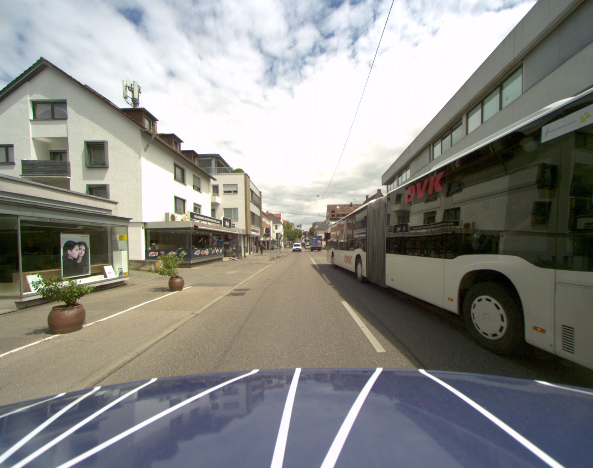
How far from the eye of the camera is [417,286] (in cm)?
481

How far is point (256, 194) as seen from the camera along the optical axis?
3948 cm

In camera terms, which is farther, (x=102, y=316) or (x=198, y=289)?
(x=198, y=289)

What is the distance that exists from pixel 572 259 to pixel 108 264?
11716 millimetres

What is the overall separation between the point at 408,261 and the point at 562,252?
9.32ft

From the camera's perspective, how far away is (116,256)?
8.61 m

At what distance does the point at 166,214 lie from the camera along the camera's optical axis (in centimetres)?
1709

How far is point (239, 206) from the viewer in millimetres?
31903

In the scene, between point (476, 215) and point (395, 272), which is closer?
point (395, 272)

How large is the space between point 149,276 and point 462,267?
40.8ft

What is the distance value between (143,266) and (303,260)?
45.1 ft

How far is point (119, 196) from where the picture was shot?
15320mm

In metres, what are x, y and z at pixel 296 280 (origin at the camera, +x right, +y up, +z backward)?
(0.00, -2.23, -11.39)

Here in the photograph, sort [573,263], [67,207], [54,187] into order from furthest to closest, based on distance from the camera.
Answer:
[54,187] > [67,207] > [573,263]

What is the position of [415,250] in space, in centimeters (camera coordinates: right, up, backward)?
(277, -38, -552)

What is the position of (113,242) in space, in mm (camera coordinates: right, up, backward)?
(-6936, -319, -9174)

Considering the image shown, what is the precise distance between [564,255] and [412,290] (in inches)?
111

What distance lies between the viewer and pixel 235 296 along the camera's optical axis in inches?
315

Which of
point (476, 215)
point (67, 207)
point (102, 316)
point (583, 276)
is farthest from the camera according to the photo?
point (67, 207)

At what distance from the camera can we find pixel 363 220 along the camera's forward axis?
28.4ft

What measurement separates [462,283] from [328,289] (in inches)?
206

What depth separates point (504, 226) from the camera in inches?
185

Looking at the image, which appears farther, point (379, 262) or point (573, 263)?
point (379, 262)
